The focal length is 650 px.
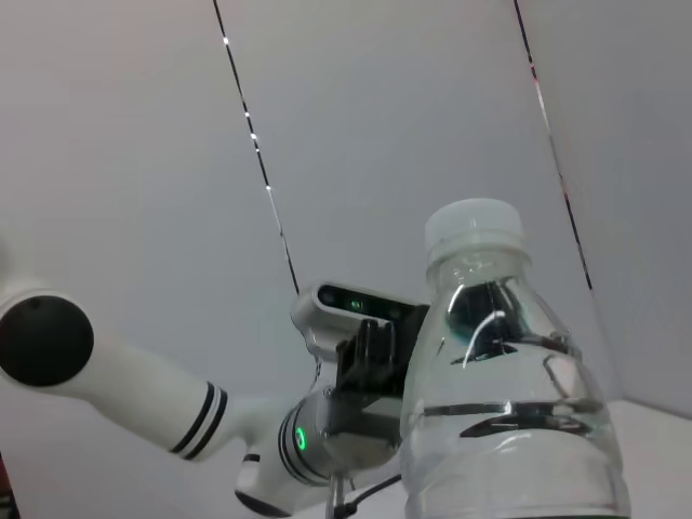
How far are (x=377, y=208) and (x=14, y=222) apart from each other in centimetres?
45.1

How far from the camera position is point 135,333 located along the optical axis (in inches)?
32.75

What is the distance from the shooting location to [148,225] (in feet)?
2.724

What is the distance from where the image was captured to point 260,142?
85.2cm

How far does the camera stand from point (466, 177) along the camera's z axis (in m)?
0.905

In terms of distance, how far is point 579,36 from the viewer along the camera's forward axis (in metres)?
0.801

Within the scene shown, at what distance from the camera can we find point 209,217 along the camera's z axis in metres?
0.844

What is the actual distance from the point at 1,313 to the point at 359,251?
0.501 m

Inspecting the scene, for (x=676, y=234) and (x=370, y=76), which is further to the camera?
(x=370, y=76)

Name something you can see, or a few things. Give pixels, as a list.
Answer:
- bottle (508, 400)

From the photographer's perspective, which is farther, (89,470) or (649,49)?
(89,470)

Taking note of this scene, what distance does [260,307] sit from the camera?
33.88 inches

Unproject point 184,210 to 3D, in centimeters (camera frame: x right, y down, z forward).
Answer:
(-21.6, -6.5, 83.8)

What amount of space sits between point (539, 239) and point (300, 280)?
343 millimetres

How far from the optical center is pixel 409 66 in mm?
884

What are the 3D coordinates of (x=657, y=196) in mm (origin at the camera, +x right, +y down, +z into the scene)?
(347, -74, 753)

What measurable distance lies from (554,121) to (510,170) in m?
0.087
